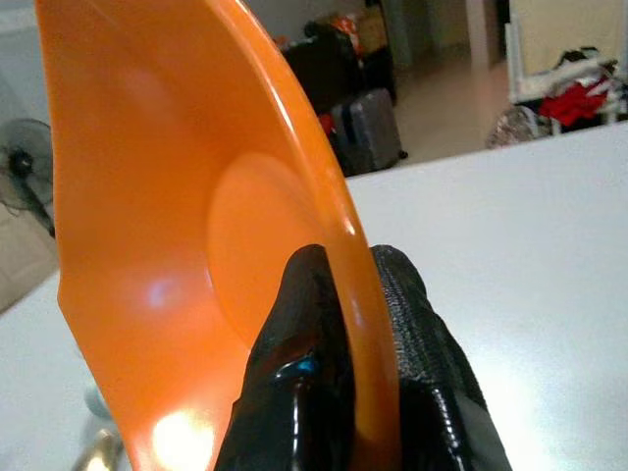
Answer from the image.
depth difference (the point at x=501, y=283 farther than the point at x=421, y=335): 12.1 inches
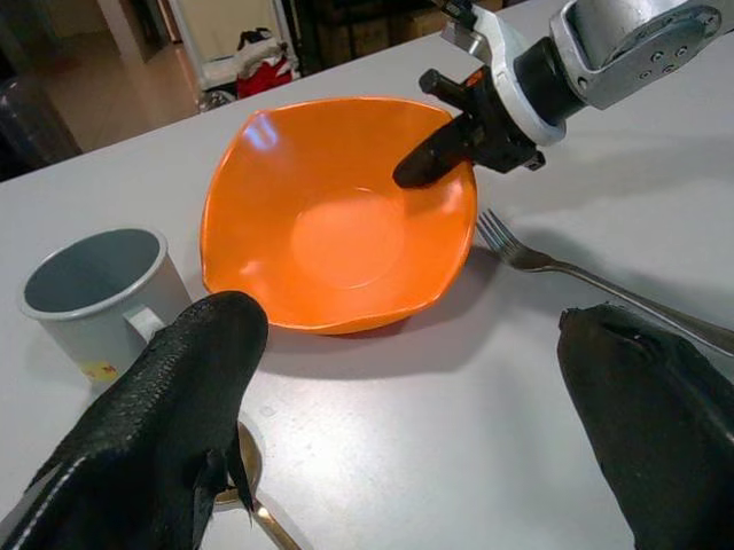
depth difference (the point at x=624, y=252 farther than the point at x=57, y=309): 2.4 inches
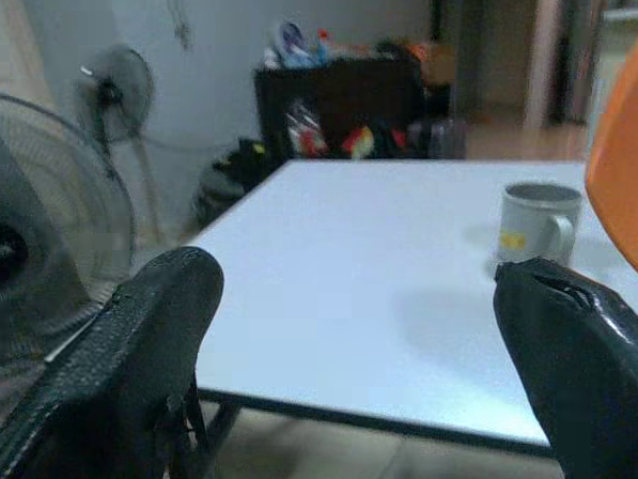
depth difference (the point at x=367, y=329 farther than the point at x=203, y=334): 11.7 inches
